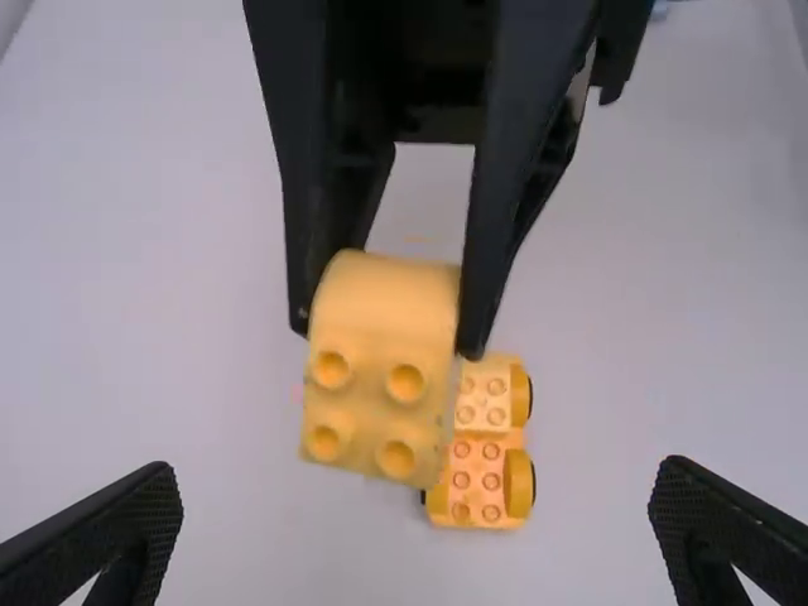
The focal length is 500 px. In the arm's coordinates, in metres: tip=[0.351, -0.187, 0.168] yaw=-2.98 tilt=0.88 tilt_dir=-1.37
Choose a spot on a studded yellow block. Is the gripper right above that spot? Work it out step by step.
Studded yellow block: pixel (380, 378)
Spot straight below the gripper: (419, 489)
Error right in the image ≈ -0.008 m
Error up in the image ≈ 0.022 m
Image right, in the arm's axes = (cos(yaw), sin(yaw)) = (cos(-2.98), sin(-2.98)) = (-0.987, -0.161)
Image up, in the arm's axes = (-sin(yaw), cos(yaw)) = (0.161, -0.987)
Move = error right × image right + error up × image up = -0.008 × (-0.987, -0.161) + 0.022 × (0.161, -0.987) = (0.011, -0.020) m
Goal = tip + move = (0.351, -0.187) + (0.011, -0.020) = (0.362, -0.207) m
Length of the move = √(0.011² + (-0.020)²) = 0.023 m
Lined up (within 0.02 m)? 0.023 ≥ 0.02, so no
